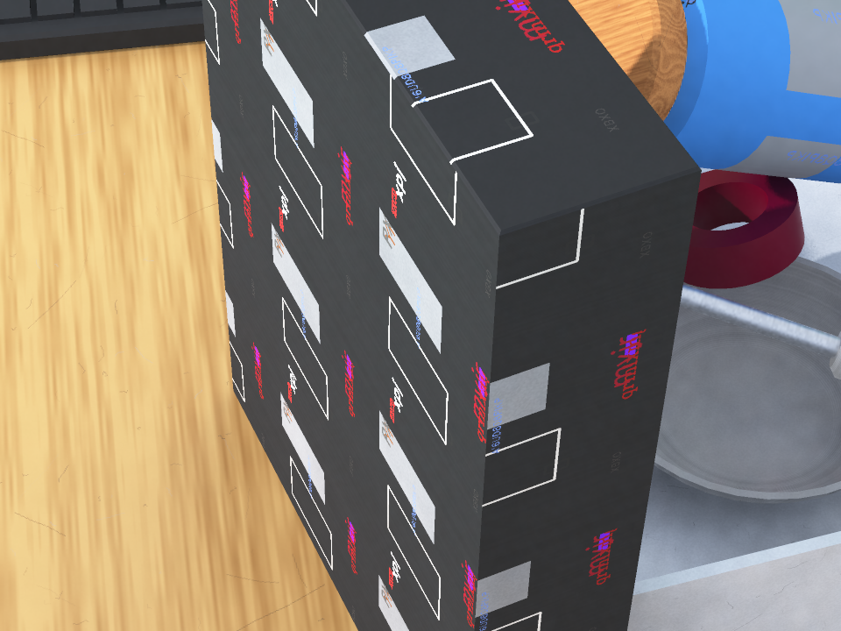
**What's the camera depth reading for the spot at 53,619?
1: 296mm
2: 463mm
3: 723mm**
3: 723mm

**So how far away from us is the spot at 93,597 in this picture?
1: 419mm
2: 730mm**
2: 730mm

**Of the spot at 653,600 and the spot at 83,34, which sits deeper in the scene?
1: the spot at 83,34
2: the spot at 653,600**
1: the spot at 83,34

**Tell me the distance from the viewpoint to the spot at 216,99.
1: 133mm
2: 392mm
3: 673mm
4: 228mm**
3: 673mm

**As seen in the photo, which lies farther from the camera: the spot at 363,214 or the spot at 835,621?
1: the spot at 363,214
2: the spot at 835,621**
2: the spot at 835,621

